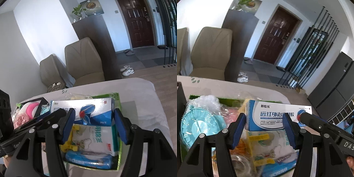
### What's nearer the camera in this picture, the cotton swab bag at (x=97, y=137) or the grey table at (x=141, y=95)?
the cotton swab bag

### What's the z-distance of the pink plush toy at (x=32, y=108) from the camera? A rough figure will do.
265 mm

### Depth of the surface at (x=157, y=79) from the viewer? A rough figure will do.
1021 mm

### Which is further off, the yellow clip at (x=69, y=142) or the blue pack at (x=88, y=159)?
the yellow clip

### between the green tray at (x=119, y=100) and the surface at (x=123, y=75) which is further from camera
the surface at (x=123, y=75)

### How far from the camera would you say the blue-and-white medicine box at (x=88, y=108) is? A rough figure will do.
117 mm

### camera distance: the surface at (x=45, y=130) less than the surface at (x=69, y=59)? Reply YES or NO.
YES

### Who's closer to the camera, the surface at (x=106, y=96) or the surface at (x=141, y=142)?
the surface at (x=141, y=142)

